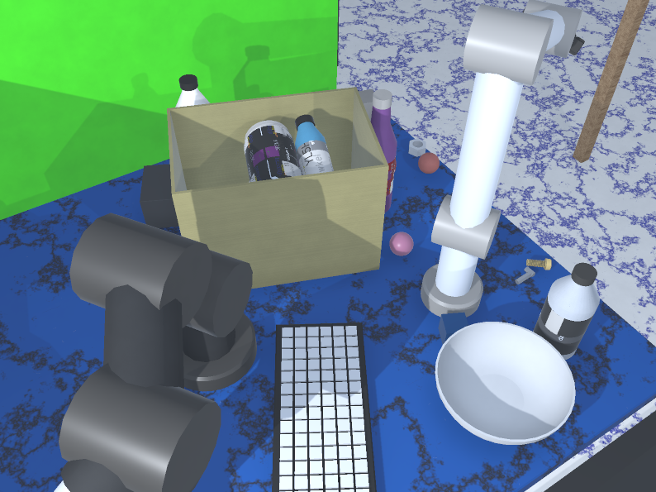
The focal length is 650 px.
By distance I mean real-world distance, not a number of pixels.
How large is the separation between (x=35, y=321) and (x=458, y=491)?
2.189 feet

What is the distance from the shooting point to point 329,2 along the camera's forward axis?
1.363m

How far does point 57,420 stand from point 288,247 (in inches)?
15.82

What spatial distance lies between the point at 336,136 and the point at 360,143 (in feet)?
0.219

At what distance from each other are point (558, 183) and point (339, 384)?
6.338ft

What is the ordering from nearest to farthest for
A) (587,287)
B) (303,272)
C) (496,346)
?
1. (587,287)
2. (496,346)
3. (303,272)

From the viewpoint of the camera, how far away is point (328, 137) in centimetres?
109.9

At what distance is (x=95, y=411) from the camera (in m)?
0.588

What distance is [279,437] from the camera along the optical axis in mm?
852

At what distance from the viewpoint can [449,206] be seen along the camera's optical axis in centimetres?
89.3

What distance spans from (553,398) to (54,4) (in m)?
0.986

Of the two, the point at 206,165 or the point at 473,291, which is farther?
the point at 206,165

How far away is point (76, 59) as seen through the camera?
3.763ft

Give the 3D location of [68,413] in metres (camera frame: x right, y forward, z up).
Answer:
(-0.237, 0.591, -0.153)

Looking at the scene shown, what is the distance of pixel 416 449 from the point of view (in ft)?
2.811

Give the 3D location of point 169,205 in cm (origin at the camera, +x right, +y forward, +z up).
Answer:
(-26.7, 109.7, 6.8)

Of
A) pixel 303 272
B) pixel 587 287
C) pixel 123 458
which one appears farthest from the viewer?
pixel 303 272

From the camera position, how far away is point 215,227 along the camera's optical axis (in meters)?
0.928

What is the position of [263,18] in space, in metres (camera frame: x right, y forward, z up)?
(-0.130, 1.301, 0.455)

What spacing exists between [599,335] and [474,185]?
34.5 centimetres

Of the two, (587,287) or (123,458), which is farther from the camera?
(587,287)

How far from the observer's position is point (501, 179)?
101.29 inches
